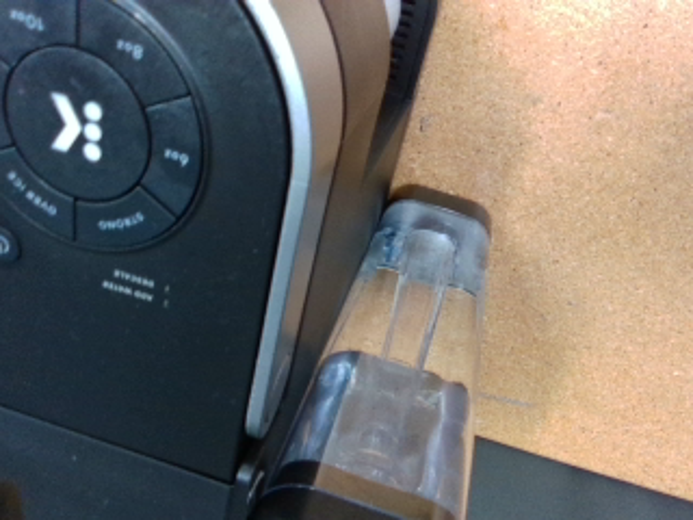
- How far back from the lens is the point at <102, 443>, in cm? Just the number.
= 21.9
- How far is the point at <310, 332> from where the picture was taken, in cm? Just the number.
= 25.0
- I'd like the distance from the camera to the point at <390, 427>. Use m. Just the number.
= 0.277
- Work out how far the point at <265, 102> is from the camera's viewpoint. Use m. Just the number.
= 0.153
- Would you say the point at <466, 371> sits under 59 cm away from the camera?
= Yes
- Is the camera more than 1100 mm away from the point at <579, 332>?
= No
